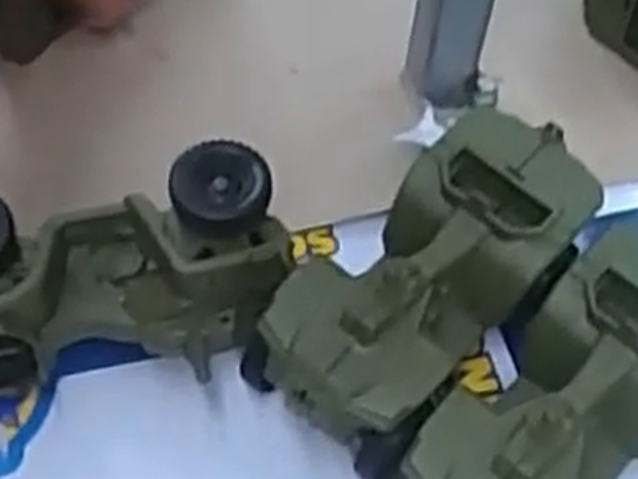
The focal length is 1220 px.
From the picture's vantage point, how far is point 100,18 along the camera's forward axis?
66.6cm

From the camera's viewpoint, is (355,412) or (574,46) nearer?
(355,412)

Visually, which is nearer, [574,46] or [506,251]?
[506,251]

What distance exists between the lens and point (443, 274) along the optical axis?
1.808 ft

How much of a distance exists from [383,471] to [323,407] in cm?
3.9

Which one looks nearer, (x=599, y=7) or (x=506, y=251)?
(x=506, y=251)

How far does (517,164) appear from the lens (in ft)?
1.853

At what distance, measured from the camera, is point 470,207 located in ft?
1.796

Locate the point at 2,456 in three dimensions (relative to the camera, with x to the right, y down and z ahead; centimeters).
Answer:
(-14.0, 9.5, 54.2)

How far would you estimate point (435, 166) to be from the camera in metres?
0.567

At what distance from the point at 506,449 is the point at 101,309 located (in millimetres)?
184

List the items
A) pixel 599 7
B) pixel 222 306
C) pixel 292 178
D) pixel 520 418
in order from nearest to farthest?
pixel 520 418, pixel 222 306, pixel 292 178, pixel 599 7

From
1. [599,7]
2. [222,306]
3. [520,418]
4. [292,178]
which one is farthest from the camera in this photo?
[599,7]

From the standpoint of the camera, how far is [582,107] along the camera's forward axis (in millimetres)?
705

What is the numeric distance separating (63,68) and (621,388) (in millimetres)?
351

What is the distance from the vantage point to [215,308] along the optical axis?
531 mm

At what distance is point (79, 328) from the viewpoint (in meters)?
0.532

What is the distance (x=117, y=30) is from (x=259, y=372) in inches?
9.47

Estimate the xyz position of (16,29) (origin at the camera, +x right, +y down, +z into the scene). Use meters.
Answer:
(-0.163, -0.113, 0.658)

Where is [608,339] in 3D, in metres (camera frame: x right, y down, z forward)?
(0.123, 0.042, 0.518)

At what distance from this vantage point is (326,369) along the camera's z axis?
1.652ft

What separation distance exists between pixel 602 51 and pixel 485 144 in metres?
0.170

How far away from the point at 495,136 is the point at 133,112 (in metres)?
0.214
